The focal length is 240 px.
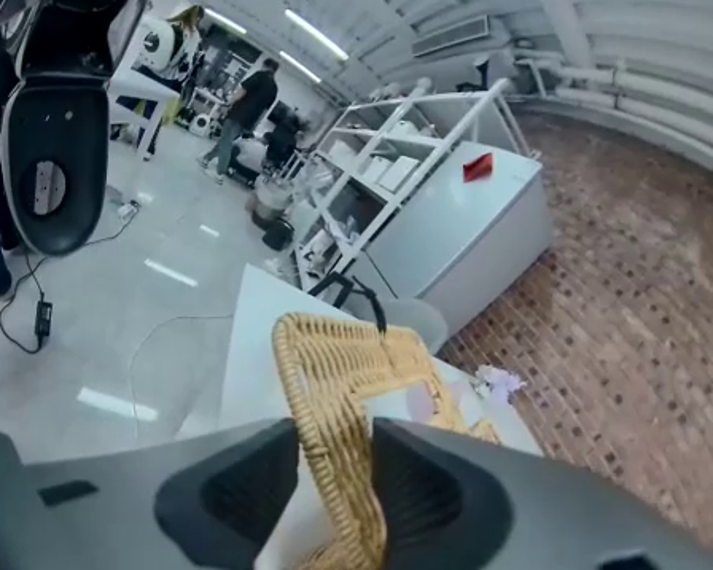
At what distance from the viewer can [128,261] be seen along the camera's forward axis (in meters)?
0.972

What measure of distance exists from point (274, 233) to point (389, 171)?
1256 mm

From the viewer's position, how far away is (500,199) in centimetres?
90.5

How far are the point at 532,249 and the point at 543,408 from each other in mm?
798

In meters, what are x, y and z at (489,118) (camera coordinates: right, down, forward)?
(0.852, -1.054, 1.278)

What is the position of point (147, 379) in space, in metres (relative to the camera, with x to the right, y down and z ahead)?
(-0.784, 0.352, 0.677)

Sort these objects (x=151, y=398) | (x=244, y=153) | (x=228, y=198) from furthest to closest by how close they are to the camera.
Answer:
(x=244, y=153)
(x=228, y=198)
(x=151, y=398)

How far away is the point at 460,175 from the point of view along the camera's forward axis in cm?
111.4

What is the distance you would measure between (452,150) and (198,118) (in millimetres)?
4718

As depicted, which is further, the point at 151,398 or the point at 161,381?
the point at 161,381

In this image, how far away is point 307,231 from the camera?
2.298m

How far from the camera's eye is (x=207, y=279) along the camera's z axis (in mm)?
1333

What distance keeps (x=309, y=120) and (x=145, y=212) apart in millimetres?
5536

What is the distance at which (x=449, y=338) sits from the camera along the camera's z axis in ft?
4.813

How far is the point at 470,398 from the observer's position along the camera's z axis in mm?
606

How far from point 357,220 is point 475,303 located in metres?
1.247

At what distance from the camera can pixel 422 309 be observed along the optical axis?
3.095 ft

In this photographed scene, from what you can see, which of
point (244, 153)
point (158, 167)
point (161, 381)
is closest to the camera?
point (161, 381)

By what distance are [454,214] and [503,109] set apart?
885 millimetres

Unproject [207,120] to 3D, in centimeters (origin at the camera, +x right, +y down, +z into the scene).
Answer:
(-274.5, -318.0, 359.8)

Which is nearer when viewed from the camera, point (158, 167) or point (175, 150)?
point (158, 167)

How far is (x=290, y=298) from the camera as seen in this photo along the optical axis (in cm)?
36.1

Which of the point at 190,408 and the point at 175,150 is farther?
the point at 175,150
